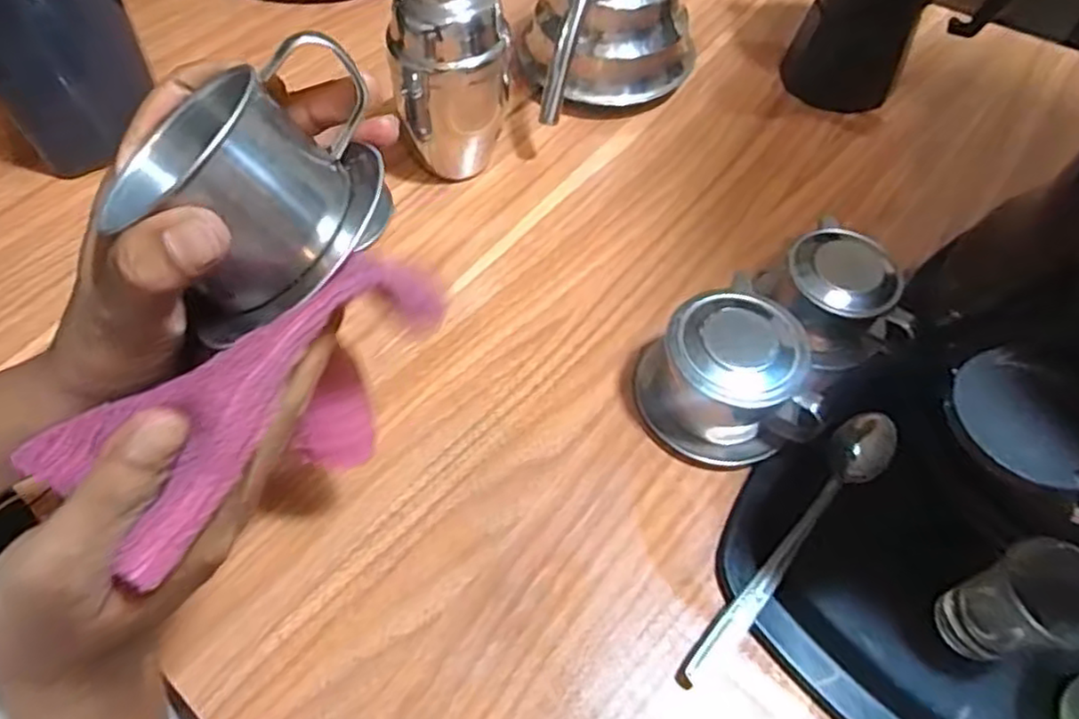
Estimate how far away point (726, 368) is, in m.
0.363
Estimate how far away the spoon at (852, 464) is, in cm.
36.1
